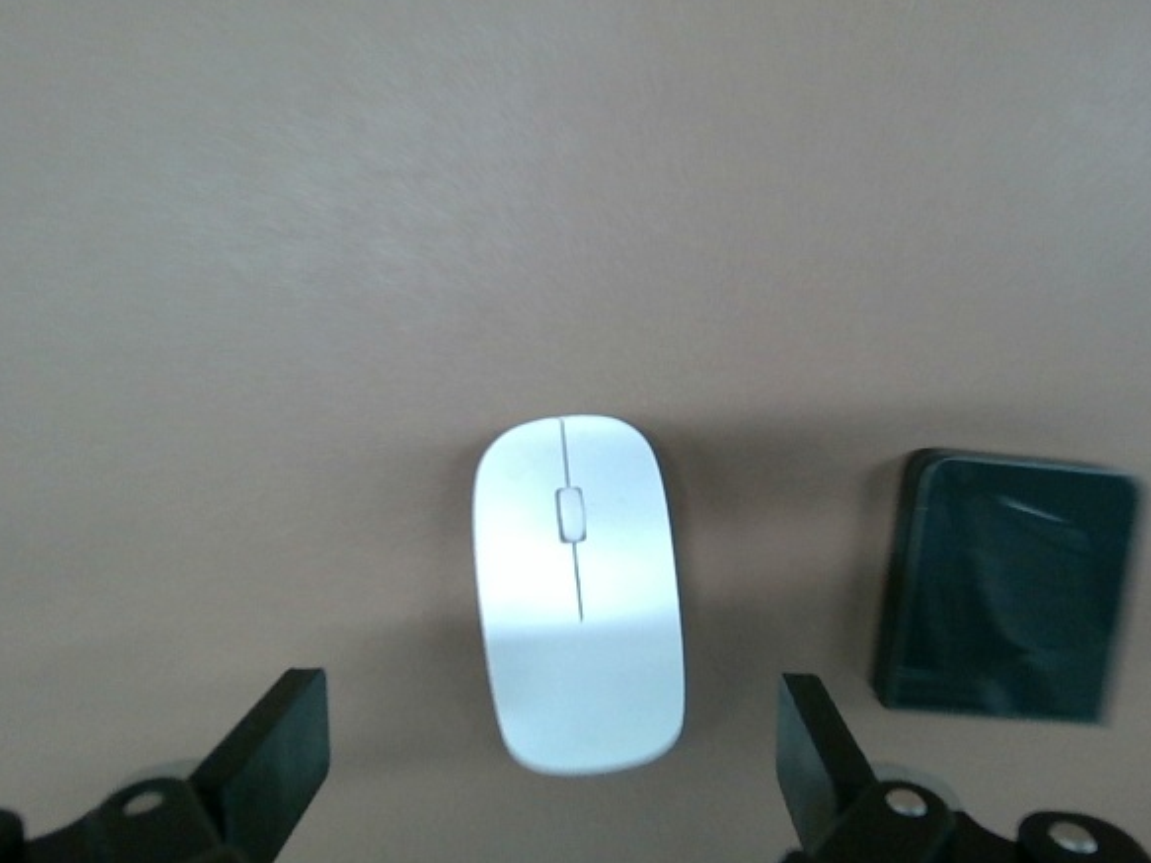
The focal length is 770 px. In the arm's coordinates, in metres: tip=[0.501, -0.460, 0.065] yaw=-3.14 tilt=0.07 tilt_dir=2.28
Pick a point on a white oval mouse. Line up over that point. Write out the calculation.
White oval mouse: pixel (579, 597)
Going straight down, the gripper lands at: (557, 610)
Offset right in the image ≈ 0.006 m
Offset up in the image ≈ 0.004 m
Image right, in the arm's axes = (cos(yaw), sin(yaw)) = (cos(-3.14), sin(-3.14)) = (-1.000, -0.002)
Image up, in the arm's axes = (-sin(yaw), cos(yaw)) = (0.002, -1.000)
Move = offset right * image right + offset up * image up = 0.006 * (-1.000, -0.002) + 0.004 * (0.002, -1.000) = (-0.006, -0.004) m
Target = tip + move = (0.501, -0.460) + (-0.006, -0.004) = (0.495, -0.464) m
Distance to move = sqrt((-0.006)^2 + (-0.004)^2) = 0.007 m
Lined up already (within 0.02 m)? 0.007 < 0.02, so yes
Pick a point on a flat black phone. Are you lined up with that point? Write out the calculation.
Flat black phone: pixel (1005, 589)
Going straight down, the gripper lands at: (557, 610)
Offset right in the image ≈ 0.126 m
Offset up in the image ≈ 0.000 m
Image right, in the arm's axes = (cos(yaw), sin(yaw)) = (cos(-3.14), sin(-3.14)) = (-1.000, -0.002)
Image up, in the arm's axes = (-sin(yaw), cos(yaw)) = (0.002, -1.000)
Move = offset right * image right + offset up * image up = 0.126 * (-1.000, -0.002) + 0.000 * (0.002, -1.000) = (-0.126, 0.000) m
Target = tip + move = (0.501, -0.460) + (-0.126, 0.000) = (0.375, -0.460) m
Distance to move = sqrt((-0.126)^2 + 0.000^2) = 0.126 m
Lined up (within 0.02 m)? 0.126 >= 0.02, so no
